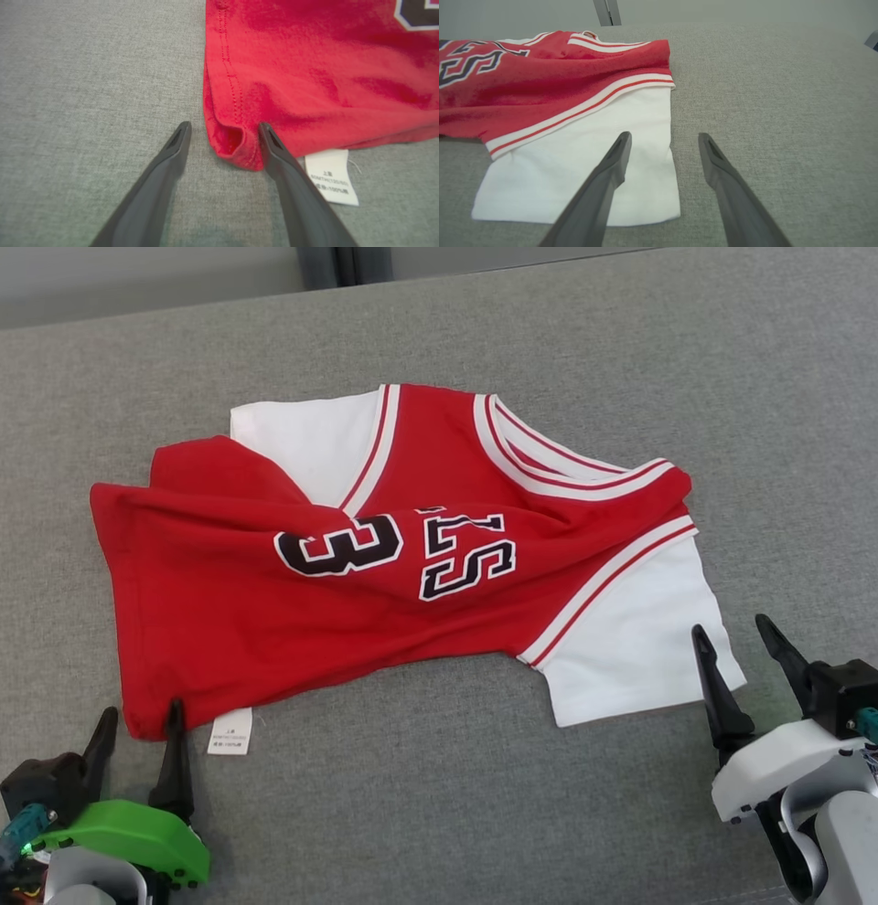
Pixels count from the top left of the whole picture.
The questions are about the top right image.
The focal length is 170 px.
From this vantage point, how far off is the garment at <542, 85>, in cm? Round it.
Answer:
~15 cm
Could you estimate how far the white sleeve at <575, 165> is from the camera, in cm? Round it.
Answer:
~12 cm
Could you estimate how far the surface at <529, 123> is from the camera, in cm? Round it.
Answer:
~14 cm
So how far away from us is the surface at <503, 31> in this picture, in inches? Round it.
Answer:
~24 in
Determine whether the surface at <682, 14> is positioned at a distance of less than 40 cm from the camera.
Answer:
No
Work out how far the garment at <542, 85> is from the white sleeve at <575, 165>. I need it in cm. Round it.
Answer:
~8 cm
